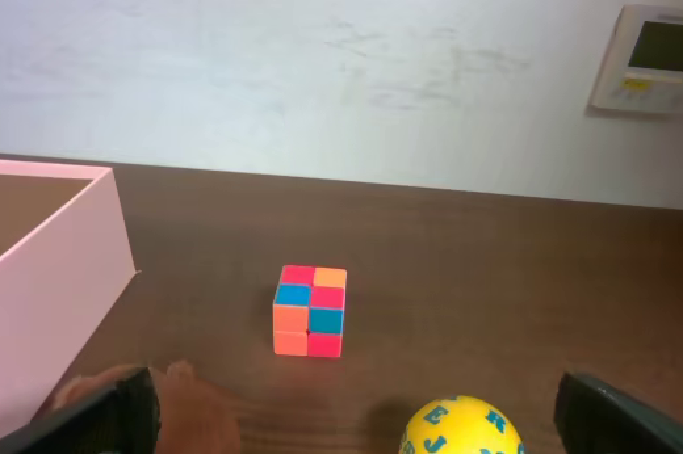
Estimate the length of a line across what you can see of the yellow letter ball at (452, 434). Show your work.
True size ≈ 5.7 cm
Opposite edges: (403, 434), (516, 434)
Apparent size = 516 - 403 = 113 px
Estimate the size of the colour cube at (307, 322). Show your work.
True size ≈ 6.7 cm
Opposite edges: (306, 354), (311, 267)
Apparent size = √((311 - 306)² + (354 - 267)²) = 87 px
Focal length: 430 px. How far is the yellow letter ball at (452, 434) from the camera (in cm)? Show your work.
Distance = focal length · true size / apparent size = 430 · 5.7 / 113 = 21.7 cm
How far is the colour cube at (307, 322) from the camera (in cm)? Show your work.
Distance = focal length · true size / apparent size = 430 · 6.7 / 87 = 33.1 cm
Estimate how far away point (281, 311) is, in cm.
30.5
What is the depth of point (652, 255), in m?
0.526
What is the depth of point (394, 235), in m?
0.502
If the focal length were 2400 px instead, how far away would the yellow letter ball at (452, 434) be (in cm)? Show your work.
Distance = focal length · true size / apparent size = 2400 · 5.7 / 113 = 121.1 cm
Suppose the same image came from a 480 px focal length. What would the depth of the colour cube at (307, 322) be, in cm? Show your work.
Distance = focal length · true size / apparent size = 480 · 6.7 / 87 = 37.0 cm
